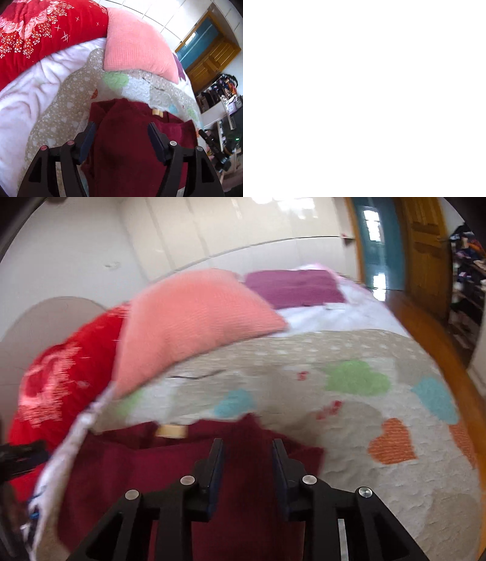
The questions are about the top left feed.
Question: The dark red garment @ (128, 139) vs the tan label @ (156, 112): is the first one nearer the camera?
Answer: yes

Question: I need to know which of the heart-patterned quilt @ (71, 98) and the spot at (160, 82) is farther from the camera.
Answer: the spot at (160, 82)

Question: Range to the spot at (42, 78) in meters?
Answer: about 0.199m

Question: What is the distance between the camera and the spot at (149, 42) in meters?
Answer: about 0.313m

Question: What is the distance between the camera and the pink pillow @ (138, 47) in meters?
Answer: about 0.298m

Question: Between the spot at (84, 46) and the spot at (72, 143), which is further from where the shot was taken?
Answer: the spot at (84, 46)

